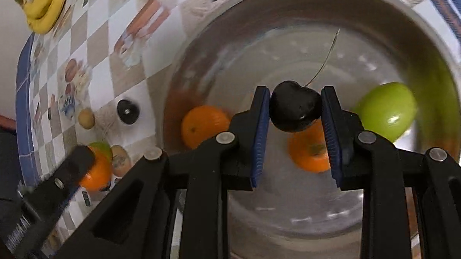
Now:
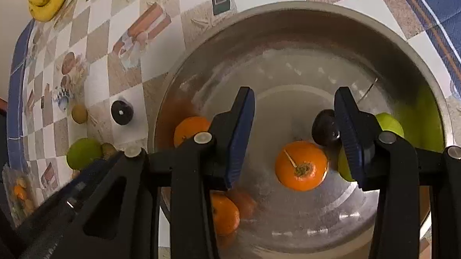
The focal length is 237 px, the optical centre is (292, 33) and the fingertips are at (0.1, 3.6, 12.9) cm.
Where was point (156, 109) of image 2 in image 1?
[162, 102]
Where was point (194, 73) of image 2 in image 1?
[197, 61]
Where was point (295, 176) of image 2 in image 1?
[312, 157]
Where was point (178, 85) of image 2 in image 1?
[182, 75]
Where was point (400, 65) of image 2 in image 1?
[407, 33]
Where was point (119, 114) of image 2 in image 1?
[125, 113]
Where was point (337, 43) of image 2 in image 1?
[341, 16]
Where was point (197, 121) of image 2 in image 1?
[205, 110]
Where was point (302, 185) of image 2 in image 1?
[320, 166]
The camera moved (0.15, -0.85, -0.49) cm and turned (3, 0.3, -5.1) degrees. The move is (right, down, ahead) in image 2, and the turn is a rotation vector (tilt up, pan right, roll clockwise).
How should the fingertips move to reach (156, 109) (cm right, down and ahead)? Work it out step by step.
Same point in image 1: (162, 102)
Lens distortion: too large to triangulate
Depth ≈ 17.4 cm
Right of the camera ≈ -11.7 cm
Down from the camera ≈ 6.6 cm
From the fingertips = (right, down, depth) - fingertips = (-11.7, 6.6, 17.4) - (0.1, 3.6, 12.9) = (-11.8, 3.0, 4.5) cm
If I closed now, would that point be between the fingertips? no
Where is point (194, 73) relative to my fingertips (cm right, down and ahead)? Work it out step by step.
Same point in image 1: (197, 61)
Lens distortion: small
Without the rotation = (197, 61) rotated by (-3, -0.3, 5.1) degrees = (192, 65)
Parallax in y = 65 - 73 = -8 px, too small to triangulate
Depth ≈ 19.5 cm
Right of the camera ≈ -8.6 cm
Down from the camera ≈ 3.6 cm
From the fingertips = (right, down, depth) - fingertips = (-8.6, 3.6, 19.5) - (0.1, 3.6, 12.9) = (-8.7, 0.0, 6.6) cm
If I closed now, would that point be between the fingertips? no
